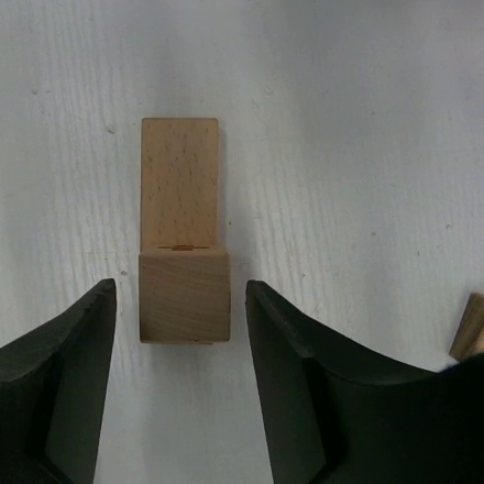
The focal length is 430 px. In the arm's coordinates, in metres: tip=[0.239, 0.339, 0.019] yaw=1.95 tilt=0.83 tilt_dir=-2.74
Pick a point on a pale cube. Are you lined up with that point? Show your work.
Pale cube: pixel (184, 295)
Going straight down, the gripper lands at: (186, 278)
Error right in the image ≈ -0.001 m
Error up in the image ≈ -0.004 m
Image right, in the arm's axes = (cos(yaw), sin(yaw)) = (cos(1.95), sin(1.95)) = (-0.370, 0.929)
Image up, in the arm's axes = (-sin(yaw), cos(yaw)) = (-0.929, -0.370)
Move = error right · image right + error up · image up = -0.001 · (-0.370, 0.929) + (-0.004) · (-0.929, -0.370) = (0.004, 0.001) m
Target = tip + move = (0.239, 0.339) + (0.004, 0.001) = (0.243, 0.340) m
Distance to move = √(0.004² + 0.001²) = 0.004 m
Lined up (within 0.02 m)? 0.004 < 0.02, so yes
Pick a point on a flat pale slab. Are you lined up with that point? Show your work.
Flat pale slab: pixel (179, 175)
Going straight down, the gripper lands at: (186, 278)
Error right in the image ≈ -0.003 m
Error up in the image ≈ 0.037 m
Image right, in the arm's axes = (cos(yaw), sin(yaw)) = (cos(1.95), sin(1.95)) = (-0.370, 0.929)
Image up, in the arm's axes = (-sin(yaw), cos(yaw)) = (-0.929, -0.370)
Move = error right · image right + error up · image up = -0.003 · (-0.370, 0.929) + 0.037 · (-0.929, -0.370) = (-0.033, -0.016) m
Target = tip + move = (0.239, 0.339) + (-0.033, -0.016) = (0.206, 0.323) m
Distance to move = √((-0.033)² + (-0.016)²) = 0.037 m
Lined up (within 0.02 m)? 0.037 ≥ 0.02, so no
